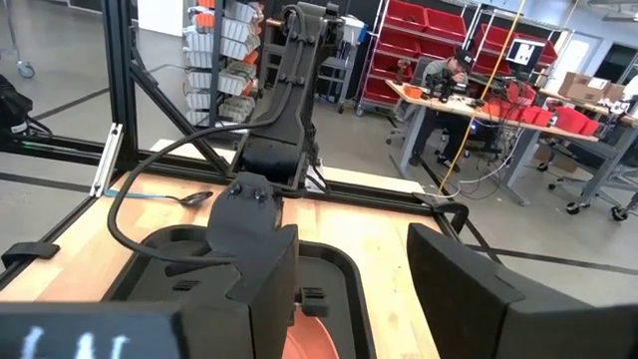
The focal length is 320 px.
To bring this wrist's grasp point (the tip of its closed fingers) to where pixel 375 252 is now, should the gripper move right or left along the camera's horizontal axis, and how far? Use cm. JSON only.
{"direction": "right", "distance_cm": 9.6}

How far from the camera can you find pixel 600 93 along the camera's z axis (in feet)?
10.123

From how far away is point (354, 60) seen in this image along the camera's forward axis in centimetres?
402.9

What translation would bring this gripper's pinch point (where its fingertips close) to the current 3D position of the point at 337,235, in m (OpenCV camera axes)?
(0.024, 0.093, 0.538)

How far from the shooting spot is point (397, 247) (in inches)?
25.73

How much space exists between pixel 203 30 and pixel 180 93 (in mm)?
1290

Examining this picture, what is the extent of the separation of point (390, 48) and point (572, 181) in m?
2.576

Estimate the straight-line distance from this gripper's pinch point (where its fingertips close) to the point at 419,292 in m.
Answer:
0.028

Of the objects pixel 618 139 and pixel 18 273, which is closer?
pixel 18 273

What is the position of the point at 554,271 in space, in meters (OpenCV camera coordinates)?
(1.589, 0.619, 2.159)

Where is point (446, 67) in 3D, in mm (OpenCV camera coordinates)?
(1047, -940, 2665)

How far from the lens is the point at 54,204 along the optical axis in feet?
1.886

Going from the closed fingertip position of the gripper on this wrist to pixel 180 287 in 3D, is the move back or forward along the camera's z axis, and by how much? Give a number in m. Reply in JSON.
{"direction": "forward", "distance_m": 0.249}

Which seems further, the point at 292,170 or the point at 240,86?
the point at 240,86

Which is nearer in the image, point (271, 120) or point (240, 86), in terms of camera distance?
point (271, 120)

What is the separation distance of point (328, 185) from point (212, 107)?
6.581 ft

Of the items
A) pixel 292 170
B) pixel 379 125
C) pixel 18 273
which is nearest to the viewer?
pixel 292 170

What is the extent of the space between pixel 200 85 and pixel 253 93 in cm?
88.3

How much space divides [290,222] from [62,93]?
330.1cm

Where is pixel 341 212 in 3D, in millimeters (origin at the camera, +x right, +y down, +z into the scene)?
(48, 73, 724)

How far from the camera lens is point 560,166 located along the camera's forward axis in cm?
384.0

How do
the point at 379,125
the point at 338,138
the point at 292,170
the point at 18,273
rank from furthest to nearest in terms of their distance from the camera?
the point at 379,125 → the point at 338,138 → the point at 18,273 → the point at 292,170

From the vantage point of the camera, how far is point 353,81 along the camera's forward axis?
4.258 m

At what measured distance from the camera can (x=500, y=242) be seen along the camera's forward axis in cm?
235.9

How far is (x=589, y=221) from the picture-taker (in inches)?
117.18

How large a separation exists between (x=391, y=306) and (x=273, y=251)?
1.584ft

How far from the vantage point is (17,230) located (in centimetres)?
50.2
